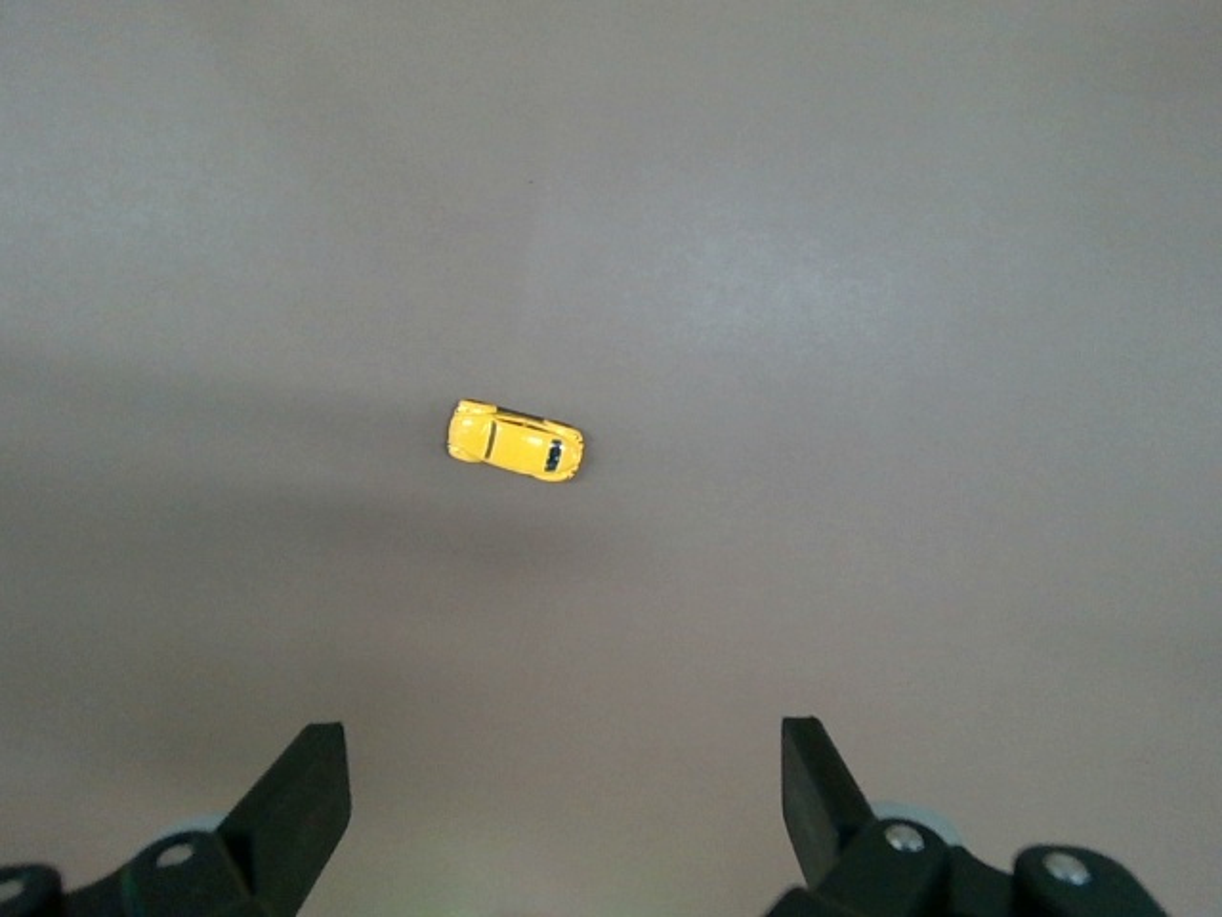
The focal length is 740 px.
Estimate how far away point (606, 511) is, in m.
0.603
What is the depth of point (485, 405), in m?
0.579
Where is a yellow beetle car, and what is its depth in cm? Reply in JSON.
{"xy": [524, 444], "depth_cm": 55.6}
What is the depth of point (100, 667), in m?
0.634
